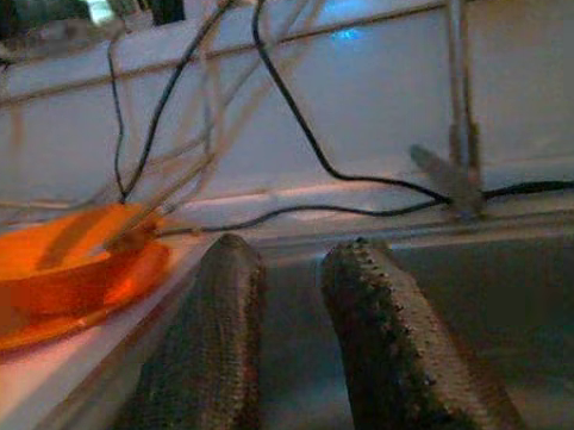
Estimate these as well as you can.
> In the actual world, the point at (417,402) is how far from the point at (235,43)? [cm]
48.1 centimeters
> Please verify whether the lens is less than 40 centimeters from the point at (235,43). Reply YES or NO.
NO
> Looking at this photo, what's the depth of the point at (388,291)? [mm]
77 millimeters
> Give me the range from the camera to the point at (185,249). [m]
0.517 meters
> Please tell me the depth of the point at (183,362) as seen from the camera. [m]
0.063 meters
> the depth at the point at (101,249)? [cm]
37.0 centimeters
